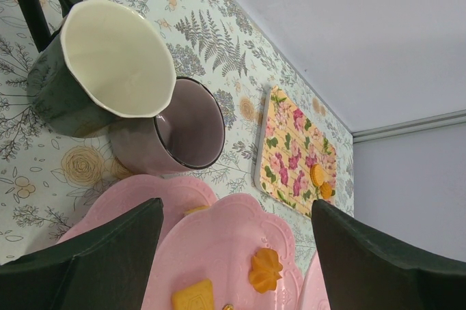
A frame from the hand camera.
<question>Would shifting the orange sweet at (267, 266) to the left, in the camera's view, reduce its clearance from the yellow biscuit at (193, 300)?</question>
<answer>yes</answer>
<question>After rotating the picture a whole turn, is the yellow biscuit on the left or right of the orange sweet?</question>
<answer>left</answer>
